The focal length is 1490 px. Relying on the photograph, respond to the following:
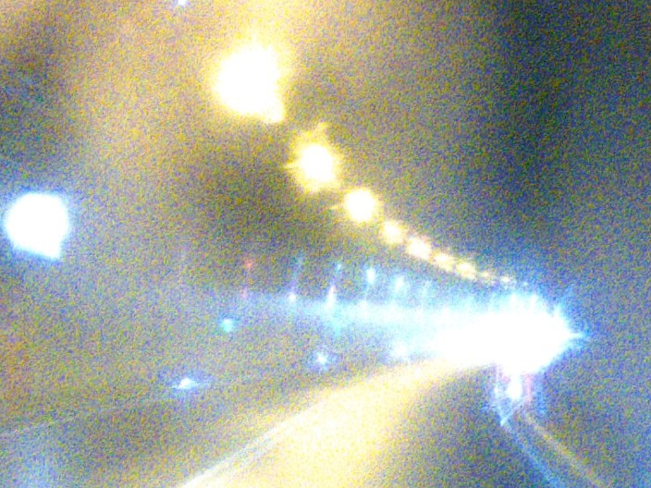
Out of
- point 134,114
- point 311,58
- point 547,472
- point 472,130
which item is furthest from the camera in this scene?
point 472,130

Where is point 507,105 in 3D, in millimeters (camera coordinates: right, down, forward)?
(3074, -2217, 25213)

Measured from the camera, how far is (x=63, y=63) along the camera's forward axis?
21.1 meters

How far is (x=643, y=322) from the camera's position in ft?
69.7

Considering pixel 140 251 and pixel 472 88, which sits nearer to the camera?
pixel 472 88

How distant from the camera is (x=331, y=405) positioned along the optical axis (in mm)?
29004

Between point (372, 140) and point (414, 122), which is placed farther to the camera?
point (372, 140)

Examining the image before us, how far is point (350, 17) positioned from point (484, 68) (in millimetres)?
3888

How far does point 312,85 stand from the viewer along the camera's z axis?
23372 mm

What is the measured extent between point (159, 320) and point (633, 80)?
75.7 feet

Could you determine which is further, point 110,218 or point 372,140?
point 110,218

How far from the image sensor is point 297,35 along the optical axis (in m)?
19.5

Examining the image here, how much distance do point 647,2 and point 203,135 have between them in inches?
565

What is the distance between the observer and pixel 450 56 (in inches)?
815

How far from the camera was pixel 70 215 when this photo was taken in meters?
30.0

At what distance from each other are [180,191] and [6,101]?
1484 cm

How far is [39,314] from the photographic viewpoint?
28.3m

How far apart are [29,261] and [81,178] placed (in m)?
2.58

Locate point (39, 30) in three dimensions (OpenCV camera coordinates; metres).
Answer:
(-3.52, -2.50, 18.87)

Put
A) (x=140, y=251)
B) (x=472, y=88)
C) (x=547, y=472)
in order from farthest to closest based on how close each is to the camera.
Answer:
1. (x=140, y=251)
2. (x=472, y=88)
3. (x=547, y=472)

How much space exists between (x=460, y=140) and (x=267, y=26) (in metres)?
11.4

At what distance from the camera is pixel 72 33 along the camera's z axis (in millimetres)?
19257

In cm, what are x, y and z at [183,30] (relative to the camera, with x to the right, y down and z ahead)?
(-179, -258, 1931)
